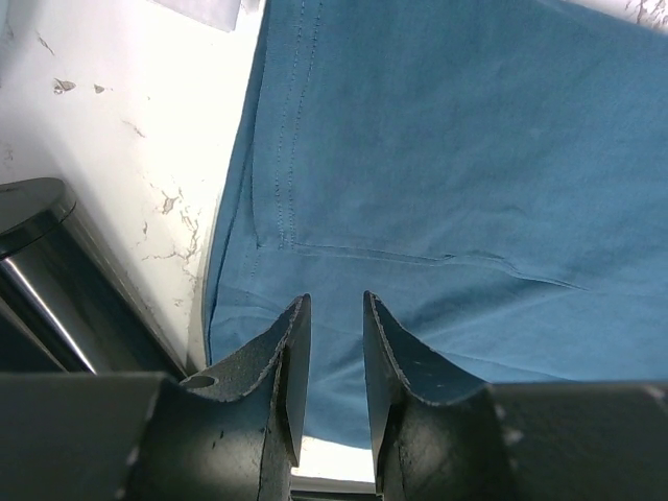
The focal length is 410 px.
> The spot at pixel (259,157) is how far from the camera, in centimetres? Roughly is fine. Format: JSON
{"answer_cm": 20}
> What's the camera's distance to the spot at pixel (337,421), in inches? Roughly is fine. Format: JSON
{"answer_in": 13}
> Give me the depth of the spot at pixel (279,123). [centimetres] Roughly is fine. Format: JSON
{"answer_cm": 19}
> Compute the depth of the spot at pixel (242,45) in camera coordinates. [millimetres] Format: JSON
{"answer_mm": 170}
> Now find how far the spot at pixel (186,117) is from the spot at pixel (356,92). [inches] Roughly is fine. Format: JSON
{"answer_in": 3}
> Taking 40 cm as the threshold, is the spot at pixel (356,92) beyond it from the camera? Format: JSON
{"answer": false}
